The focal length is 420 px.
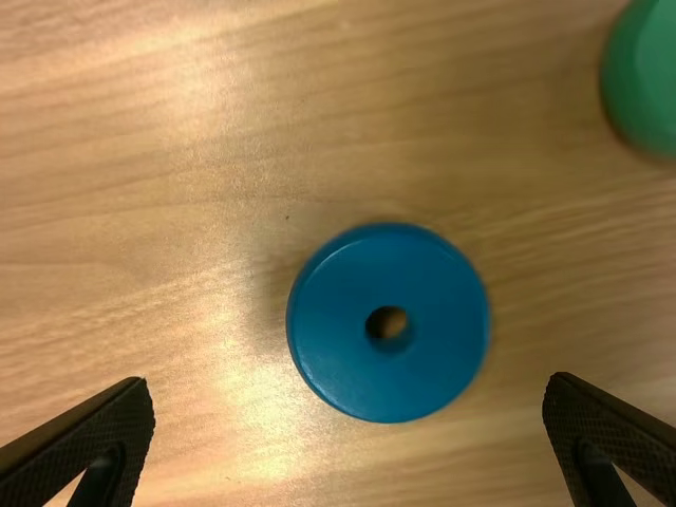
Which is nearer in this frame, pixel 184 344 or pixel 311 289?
pixel 311 289

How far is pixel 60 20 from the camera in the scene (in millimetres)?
139

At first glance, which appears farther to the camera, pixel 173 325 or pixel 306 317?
pixel 173 325

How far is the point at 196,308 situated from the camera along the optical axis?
15.1 centimetres

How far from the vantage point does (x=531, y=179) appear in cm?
14.1

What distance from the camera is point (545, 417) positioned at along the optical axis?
0.265 feet

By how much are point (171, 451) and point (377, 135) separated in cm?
14.1

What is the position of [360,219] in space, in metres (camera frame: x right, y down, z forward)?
(0.007, -0.011, 0.144)

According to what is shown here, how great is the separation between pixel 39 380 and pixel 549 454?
19.5 centimetres

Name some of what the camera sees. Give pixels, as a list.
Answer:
- dark blue ring [338, 349]

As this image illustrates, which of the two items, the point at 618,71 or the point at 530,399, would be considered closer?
the point at 618,71

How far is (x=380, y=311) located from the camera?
0.478 feet

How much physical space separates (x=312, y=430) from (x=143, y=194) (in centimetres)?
10.6

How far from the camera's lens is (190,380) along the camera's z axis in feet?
0.51

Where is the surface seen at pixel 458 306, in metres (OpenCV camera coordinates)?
(0.036, 0.017, 0.128)

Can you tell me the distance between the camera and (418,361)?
5.13 inches

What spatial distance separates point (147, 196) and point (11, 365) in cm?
8.6

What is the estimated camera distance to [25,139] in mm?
145
